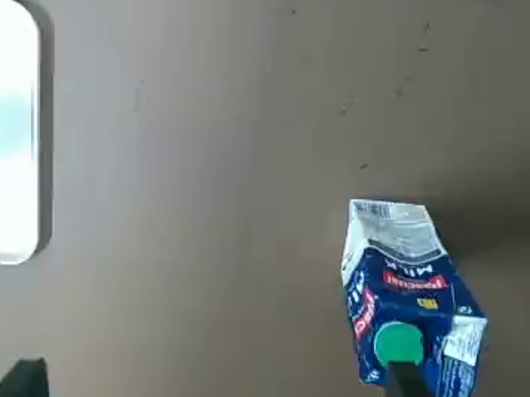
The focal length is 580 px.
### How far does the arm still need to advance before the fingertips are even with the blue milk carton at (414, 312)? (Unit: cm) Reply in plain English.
Along the gripper's pointing direction, the blue milk carton at (414, 312) lies ahead of the fingertips by 21.4 cm.

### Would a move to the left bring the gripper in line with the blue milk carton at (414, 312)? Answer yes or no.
No.

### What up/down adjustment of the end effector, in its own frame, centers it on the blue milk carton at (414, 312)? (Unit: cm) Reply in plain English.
The TCP, moving up or down in the tool frame to center on the blue milk carton at (414, 312), needs to go 6.6 cm down.

